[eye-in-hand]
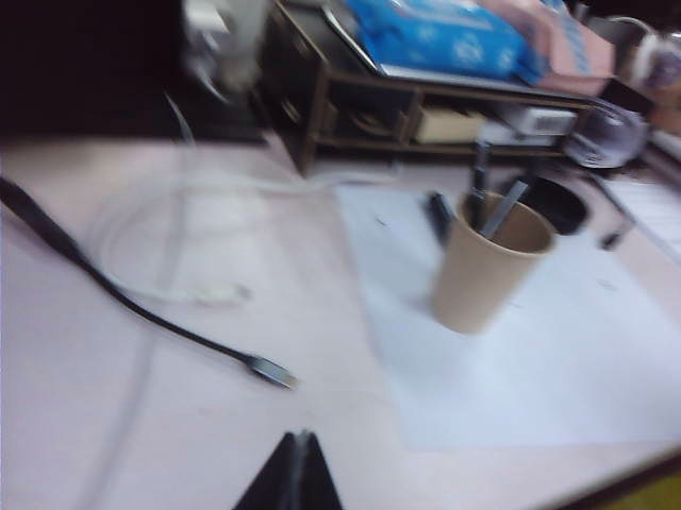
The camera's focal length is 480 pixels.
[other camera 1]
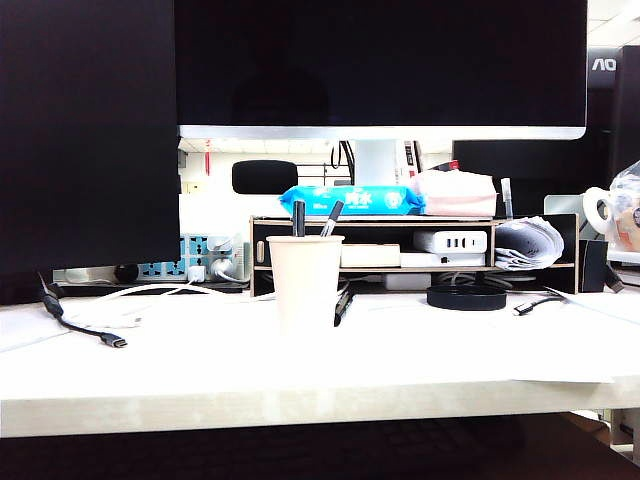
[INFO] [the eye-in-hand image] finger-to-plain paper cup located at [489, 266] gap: 263 millimetres
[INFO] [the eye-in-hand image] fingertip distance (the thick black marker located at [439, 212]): 428 millimetres
